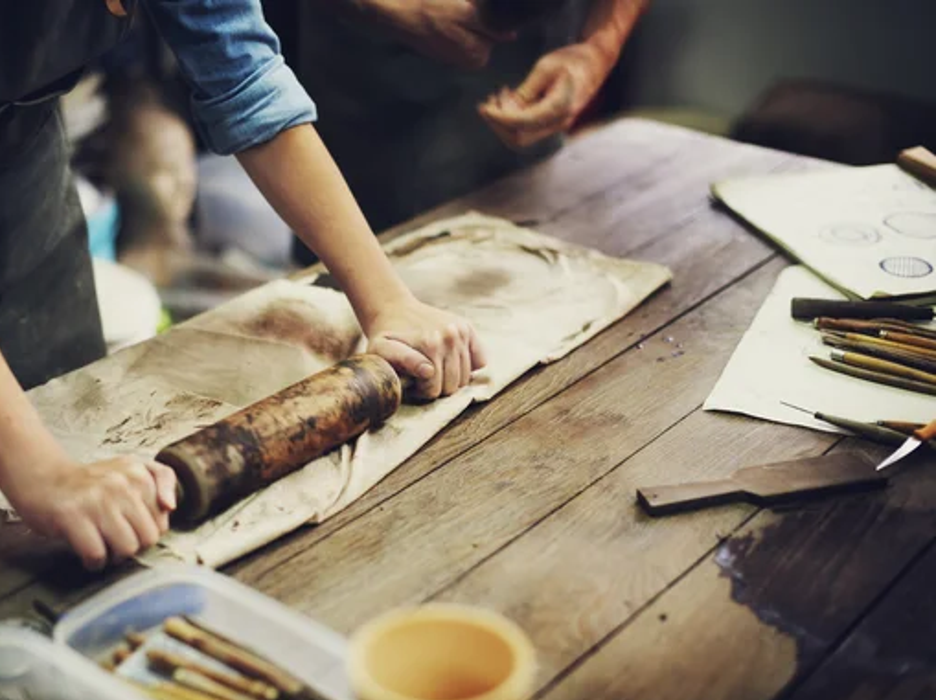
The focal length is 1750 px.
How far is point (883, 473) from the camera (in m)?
1.85
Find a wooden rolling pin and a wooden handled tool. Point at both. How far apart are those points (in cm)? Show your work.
Wooden rolling pin: at (280, 434), depth: about 181.3 cm
Wooden handled tool: at (767, 484), depth: about 181.2 cm
Offset across the image: about 50.7 cm
Depth offset = 181.3 - 181.2 = 0.1 cm
Distance = sqrt(offset across the image^2 + depth offset^2) = sqrt(50.7^2 + 0.1^2) = 50.7 cm
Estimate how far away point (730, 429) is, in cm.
194.4
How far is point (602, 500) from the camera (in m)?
1.81
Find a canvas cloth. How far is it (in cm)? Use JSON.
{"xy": [306, 340], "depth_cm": 209.3}
